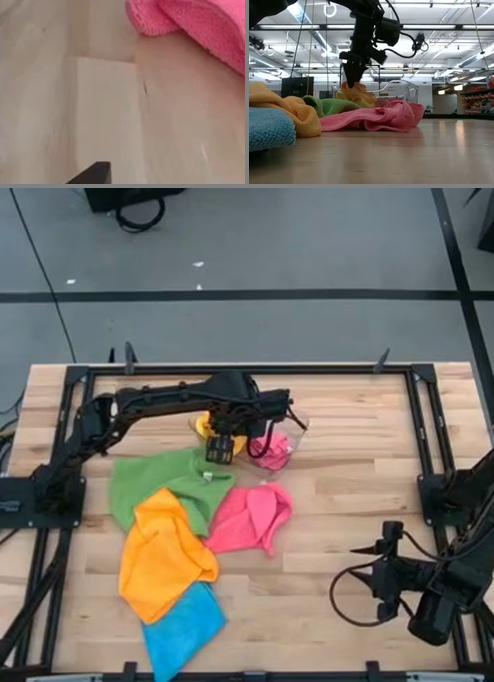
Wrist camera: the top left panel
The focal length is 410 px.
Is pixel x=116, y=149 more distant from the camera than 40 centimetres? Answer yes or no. No.
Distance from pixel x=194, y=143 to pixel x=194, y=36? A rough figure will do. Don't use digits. Eight centimetres.
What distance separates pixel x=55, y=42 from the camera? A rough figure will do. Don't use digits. Twenty-seven centimetres.
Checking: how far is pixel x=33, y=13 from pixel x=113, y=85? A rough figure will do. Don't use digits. Seven centimetres.
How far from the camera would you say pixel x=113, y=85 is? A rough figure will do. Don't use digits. Twenty-six centimetres.
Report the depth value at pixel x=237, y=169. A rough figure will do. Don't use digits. Twenty-six centimetres.
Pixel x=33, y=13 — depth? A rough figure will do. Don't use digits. Twenty-seven centimetres.
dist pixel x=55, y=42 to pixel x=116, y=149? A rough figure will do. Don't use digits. Eight centimetres.
